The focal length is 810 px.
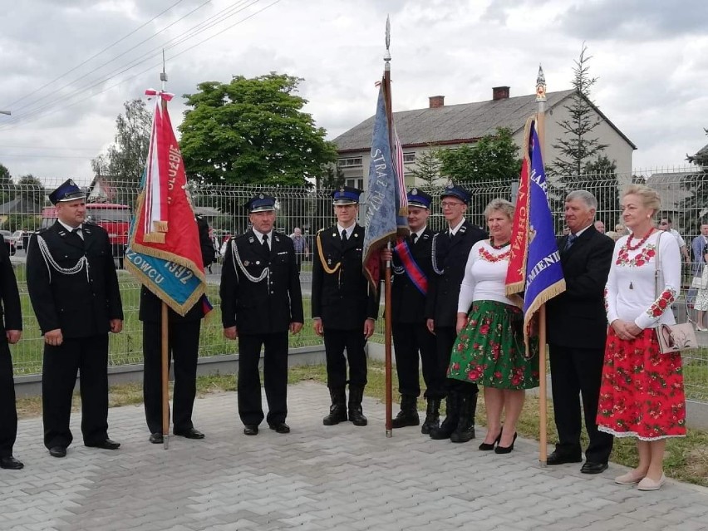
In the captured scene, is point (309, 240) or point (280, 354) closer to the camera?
point (280, 354)

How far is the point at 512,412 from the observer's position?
20.8 ft

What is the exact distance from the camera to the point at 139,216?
6.64 metres

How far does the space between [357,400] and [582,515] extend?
2.92 meters

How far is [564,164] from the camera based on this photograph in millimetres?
25031

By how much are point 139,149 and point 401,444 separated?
52.5 m

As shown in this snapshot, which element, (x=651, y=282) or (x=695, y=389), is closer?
(x=651, y=282)

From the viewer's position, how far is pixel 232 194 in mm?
9906

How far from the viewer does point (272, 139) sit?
45.4 m

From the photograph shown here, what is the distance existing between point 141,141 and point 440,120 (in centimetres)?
2176

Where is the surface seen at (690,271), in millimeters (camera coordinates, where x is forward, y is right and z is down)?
(7441, 3092, 54)

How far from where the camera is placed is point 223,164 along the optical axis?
150ft

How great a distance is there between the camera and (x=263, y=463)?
6.11m

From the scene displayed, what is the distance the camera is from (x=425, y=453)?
6.39 meters

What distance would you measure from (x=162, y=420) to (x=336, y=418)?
1.56 m

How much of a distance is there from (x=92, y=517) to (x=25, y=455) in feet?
5.77

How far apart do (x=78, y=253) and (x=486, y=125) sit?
39.1 metres

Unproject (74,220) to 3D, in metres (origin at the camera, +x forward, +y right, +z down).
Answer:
(6.39, -2.21, -0.35)

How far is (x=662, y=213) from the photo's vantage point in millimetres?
7734

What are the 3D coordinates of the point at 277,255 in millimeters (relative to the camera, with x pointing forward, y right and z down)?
(7137, -671, -88)

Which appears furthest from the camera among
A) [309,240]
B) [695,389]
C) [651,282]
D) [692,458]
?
[309,240]

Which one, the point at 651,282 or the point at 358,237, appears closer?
the point at 651,282

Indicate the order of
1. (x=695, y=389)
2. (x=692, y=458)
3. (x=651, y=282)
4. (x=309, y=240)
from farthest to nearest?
(x=309, y=240) > (x=695, y=389) > (x=692, y=458) > (x=651, y=282)
